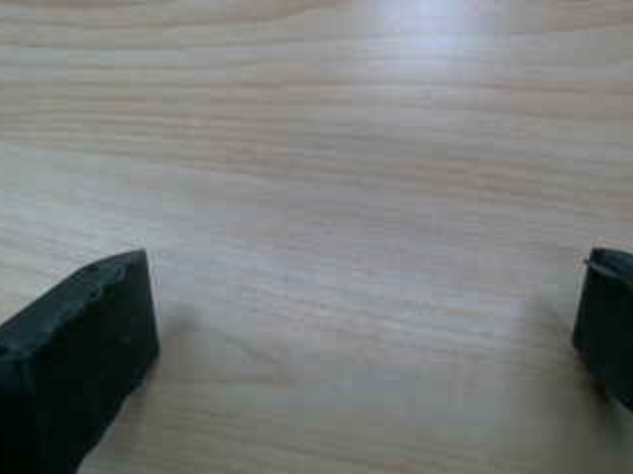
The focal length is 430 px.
Between pixel [457, 263] and pixel [271, 131], the greater distance from the camera belongs to pixel [271, 131].
Pixel [204, 354] lies at roughly 9.6 centimetres from the camera.
The photo places pixel [121, 133] at a depth of 12.5 centimetres.
The actual distance between pixel [186, 89] and pixel [121, 133] is close to 2.3 centimetres.
